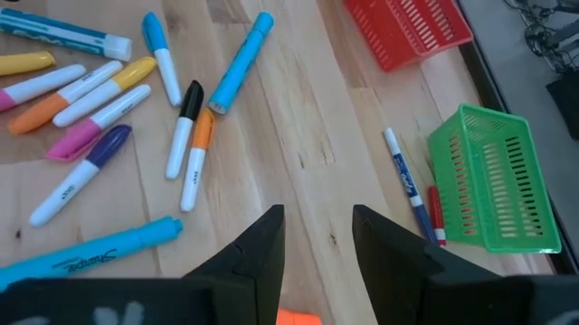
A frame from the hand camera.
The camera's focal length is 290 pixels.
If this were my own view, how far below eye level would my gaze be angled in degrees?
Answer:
63°
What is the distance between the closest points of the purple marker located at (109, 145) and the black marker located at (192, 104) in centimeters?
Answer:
3.0 centimetres
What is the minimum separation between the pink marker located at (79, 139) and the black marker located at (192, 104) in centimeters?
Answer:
2.6 centimetres
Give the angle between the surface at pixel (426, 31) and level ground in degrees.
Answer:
73°
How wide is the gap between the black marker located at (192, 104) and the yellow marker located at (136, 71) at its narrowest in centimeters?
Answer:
3.2 centimetres
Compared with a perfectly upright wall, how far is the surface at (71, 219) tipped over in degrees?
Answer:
90°
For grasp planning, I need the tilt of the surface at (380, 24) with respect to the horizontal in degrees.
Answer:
79°
